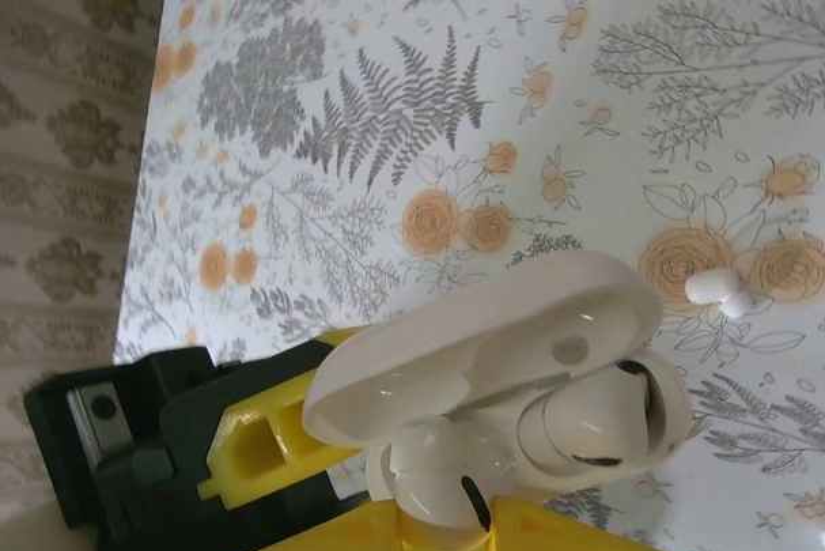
<question>The white earbud at (438,494) remains still. In the picture, must the lid at (517,328) travel down or up to get to it?</question>
<answer>Down.</answer>
<question>What direction should the gripper shift laterally to get farther from the lid at (517,328)?</question>
<answer>Left.</answer>
